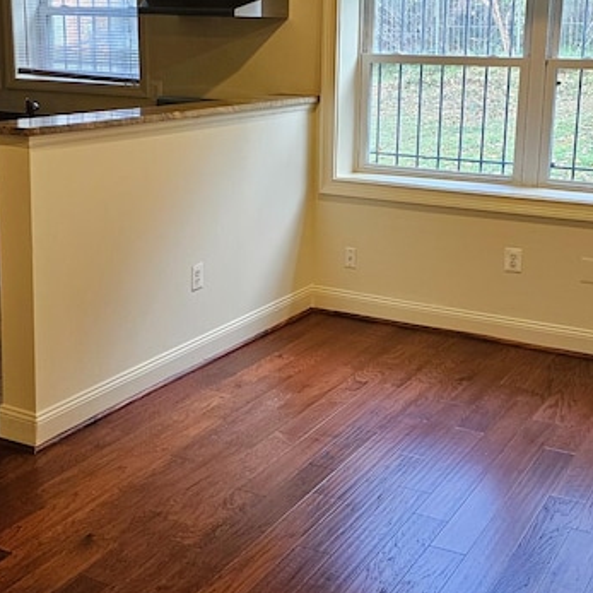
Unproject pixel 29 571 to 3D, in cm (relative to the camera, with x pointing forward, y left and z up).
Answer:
(268, 75, -77)

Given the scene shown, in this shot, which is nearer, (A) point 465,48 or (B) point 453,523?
(B) point 453,523

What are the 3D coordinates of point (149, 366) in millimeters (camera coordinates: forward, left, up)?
(3926, 614, -290)

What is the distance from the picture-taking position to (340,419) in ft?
12.2

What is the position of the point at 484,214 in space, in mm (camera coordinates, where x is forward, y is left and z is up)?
(4540, -930, 407)

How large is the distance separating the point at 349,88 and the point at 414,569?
2.83 meters

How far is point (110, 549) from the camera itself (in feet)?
9.18

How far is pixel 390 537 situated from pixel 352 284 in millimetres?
2251

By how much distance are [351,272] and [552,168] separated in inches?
46.9

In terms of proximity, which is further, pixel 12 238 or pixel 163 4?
pixel 163 4

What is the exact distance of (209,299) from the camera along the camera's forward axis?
14.0 feet

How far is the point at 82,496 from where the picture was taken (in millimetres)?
3102

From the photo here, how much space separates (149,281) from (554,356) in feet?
6.49

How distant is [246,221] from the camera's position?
4436 mm

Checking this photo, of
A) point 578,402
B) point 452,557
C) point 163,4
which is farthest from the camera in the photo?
point 163,4

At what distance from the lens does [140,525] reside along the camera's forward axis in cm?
293

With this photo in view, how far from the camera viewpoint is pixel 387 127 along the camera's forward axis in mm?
4908

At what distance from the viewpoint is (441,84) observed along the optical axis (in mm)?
4681

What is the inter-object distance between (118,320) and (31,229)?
626 mm

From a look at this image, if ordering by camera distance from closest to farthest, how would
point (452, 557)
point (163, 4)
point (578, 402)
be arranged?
point (452, 557) → point (578, 402) → point (163, 4)

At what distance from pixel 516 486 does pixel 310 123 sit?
2.34 metres

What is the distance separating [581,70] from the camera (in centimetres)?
433

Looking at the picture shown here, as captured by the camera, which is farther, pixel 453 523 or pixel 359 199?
pixel 359 199
